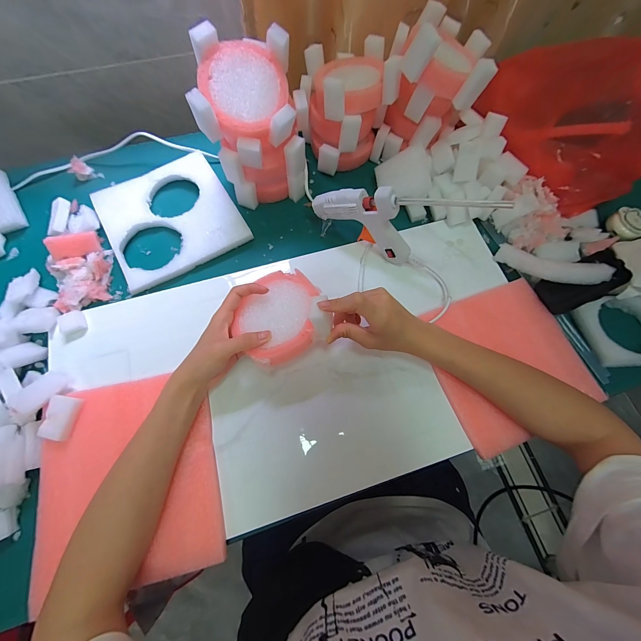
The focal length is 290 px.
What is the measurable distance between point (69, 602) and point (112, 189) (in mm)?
478

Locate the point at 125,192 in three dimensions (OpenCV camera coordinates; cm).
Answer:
(-29.0, -19.0, 43.1)

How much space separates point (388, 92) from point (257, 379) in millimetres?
408

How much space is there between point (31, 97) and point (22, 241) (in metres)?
0.284

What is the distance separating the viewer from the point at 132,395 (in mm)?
329

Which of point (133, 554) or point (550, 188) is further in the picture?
point (550, 188)

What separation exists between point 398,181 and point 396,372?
271 millimetres

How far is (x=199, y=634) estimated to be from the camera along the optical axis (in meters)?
0.847

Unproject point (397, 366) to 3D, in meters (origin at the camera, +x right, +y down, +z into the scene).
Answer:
(0.095, 0.057, 0.359)

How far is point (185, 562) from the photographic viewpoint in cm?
27.8

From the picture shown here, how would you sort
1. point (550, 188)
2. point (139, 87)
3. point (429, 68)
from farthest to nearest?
point (139, 87) → point (550, 188) → point (429, 68)

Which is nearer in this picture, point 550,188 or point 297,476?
point 297,476

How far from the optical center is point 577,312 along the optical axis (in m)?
0.389

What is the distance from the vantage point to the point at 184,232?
40.9 cm

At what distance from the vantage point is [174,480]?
0.983ft

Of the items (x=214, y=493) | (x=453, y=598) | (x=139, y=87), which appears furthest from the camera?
(x=139, y=87)

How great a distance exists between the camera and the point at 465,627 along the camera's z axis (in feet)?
0.725

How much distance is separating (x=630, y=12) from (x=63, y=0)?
94.5 cm

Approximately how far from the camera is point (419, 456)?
33.2 centimetres

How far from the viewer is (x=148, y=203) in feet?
1.409

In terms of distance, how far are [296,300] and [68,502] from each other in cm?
31.2

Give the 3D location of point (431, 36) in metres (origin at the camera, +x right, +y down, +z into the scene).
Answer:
(0.121, -0.309, 0.315)

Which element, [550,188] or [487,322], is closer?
[487,322]
